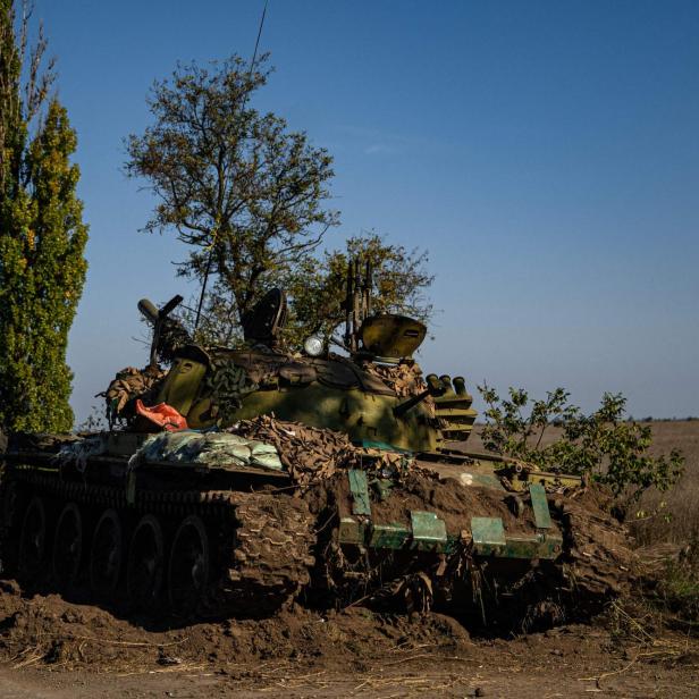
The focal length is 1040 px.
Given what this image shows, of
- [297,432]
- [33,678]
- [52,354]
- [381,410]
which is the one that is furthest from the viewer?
[52,354]

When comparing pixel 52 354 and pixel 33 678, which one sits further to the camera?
pixel 52 354

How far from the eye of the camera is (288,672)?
23.4 feet

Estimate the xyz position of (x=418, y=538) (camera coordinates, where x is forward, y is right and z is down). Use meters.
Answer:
(8.03, 0.53, 1.45)

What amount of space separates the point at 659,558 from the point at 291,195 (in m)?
11.9

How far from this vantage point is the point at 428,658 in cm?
774

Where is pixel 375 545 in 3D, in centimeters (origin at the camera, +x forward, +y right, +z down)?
(792, 19, 148)

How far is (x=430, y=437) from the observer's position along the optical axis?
11008mm

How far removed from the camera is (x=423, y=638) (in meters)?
8.49

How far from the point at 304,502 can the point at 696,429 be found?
4152 cm

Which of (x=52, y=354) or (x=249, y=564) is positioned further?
(x=52, y=354)

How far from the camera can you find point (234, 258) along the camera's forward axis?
68.2ft

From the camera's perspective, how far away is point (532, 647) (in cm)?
841

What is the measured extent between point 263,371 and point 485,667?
12.9ft

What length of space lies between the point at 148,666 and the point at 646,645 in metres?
4.05

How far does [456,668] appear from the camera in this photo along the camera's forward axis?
747cm

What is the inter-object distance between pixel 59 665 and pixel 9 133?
45.4 ft

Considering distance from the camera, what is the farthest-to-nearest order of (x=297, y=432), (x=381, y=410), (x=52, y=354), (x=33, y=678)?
(x=52, y=354) > (x=381, y=410) > (x=297, y=432) > (x=33, y=678)

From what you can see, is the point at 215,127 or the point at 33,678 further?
the point at 215,127

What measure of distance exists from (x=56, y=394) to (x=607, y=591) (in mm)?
12154

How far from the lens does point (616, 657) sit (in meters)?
8.09

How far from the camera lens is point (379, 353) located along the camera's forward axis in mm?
11992

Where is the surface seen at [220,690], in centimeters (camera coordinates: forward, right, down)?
(653, -81, 213)
